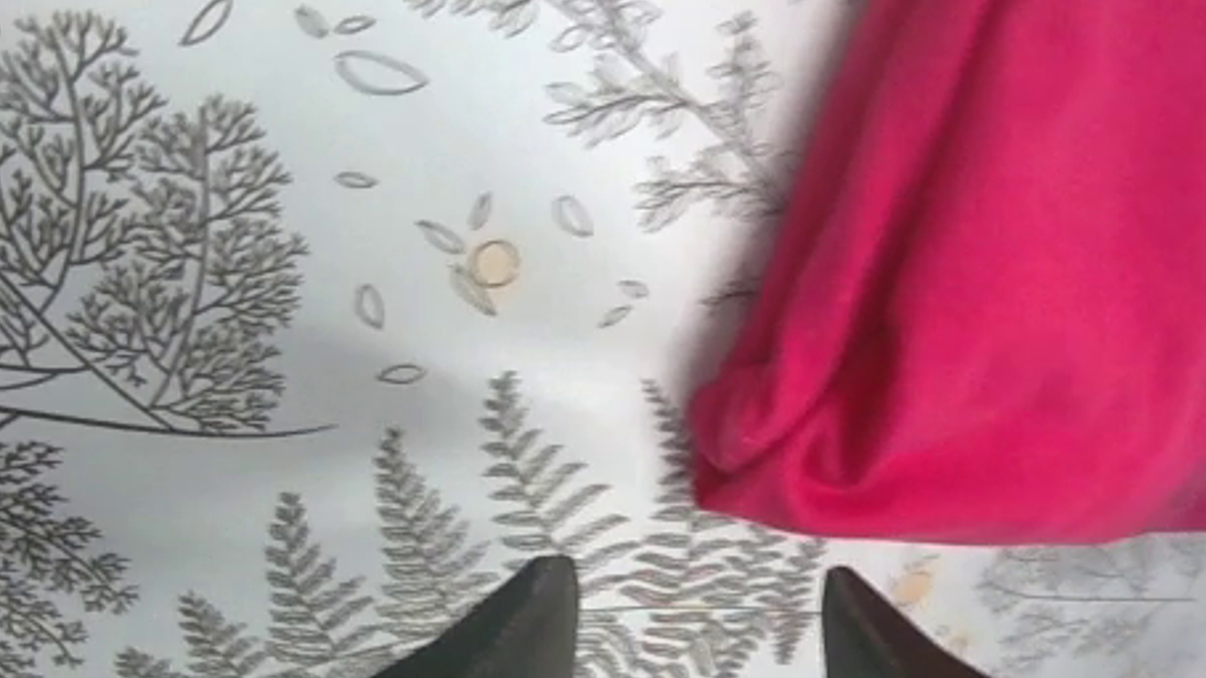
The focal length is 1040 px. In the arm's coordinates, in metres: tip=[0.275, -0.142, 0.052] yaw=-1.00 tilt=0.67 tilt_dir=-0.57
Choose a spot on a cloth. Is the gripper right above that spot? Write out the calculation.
Cloth: pixel (1183, 88)
Where the gripper would land: (547, 449)
Error right in the image ≈ 0.114 m
Error up in the image ≈ 0.050 m
Image right, in the arm's axes = (cos(yaw), sin(yaw)) = (cos(-1.00), sin(-1.00)) = (0.540, -0.841)
Image up, in the arm's axes = (-sin(yaw), cos(yaw)) = (0.841, 0.540)
Move = error right · image right + error up · image up = 0.114 · (0.540, -0.841) + 0.050 · (0.841, 0.540) = (0.104, -0.069) m
New position = tip + move = (0.275, -0.142) + (0.104, -0.069) = (0.379, -0.211) m
Length of the move = √(0.104² + (-0.069)²) = 0.125 m
Lined up (within 0.02 m)? 0.125 ≥ 0.02, so no
